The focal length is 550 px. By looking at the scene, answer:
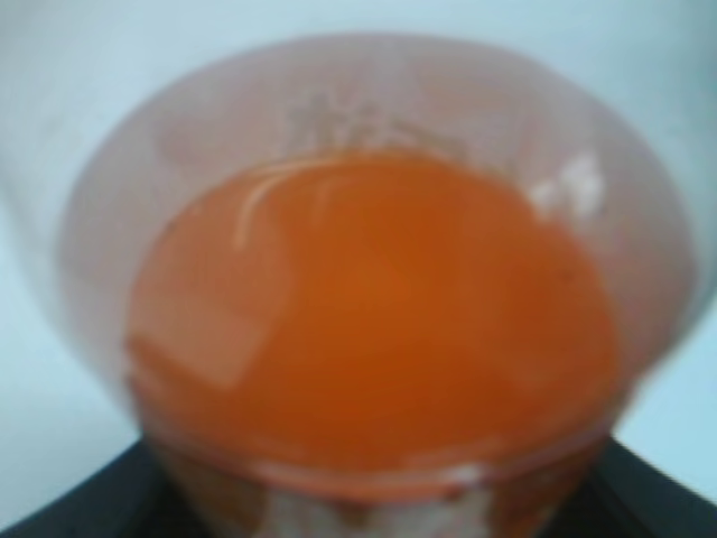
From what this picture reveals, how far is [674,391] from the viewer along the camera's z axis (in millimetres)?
213

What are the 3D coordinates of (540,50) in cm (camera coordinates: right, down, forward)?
(12.4, -13.6, 37.9)

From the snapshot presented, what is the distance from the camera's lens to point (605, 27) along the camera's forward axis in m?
0.399

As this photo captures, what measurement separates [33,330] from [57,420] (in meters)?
0.048

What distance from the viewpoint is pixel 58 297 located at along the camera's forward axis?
24.1 cm

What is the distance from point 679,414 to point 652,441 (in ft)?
0.055

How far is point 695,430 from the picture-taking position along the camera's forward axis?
0.203 metres

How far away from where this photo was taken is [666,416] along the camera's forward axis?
20.7 centimetres

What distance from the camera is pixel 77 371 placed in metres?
0.219

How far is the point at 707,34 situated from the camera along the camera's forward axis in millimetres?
393

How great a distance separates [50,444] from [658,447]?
0.713 ft

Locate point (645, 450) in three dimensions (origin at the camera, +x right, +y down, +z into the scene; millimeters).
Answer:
(103, 71, 199)

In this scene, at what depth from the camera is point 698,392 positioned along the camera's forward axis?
0.698ft

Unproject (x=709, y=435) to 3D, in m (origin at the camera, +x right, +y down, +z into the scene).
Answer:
(0.127, 0.067, 0.202)

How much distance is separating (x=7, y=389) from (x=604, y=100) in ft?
1.146

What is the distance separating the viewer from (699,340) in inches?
8.97

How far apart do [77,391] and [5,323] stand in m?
0.053
